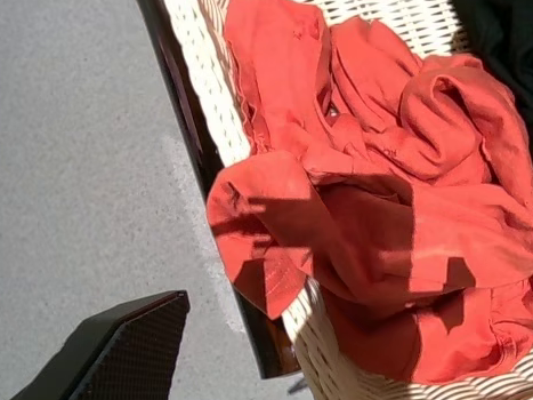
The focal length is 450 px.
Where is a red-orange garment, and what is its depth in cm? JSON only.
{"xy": [384, 185], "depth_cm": 22.2}
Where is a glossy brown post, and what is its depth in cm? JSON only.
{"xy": [269, 342], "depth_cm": 28.4}
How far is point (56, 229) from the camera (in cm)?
64.4
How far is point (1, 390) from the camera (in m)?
0.64
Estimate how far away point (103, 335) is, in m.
0.08
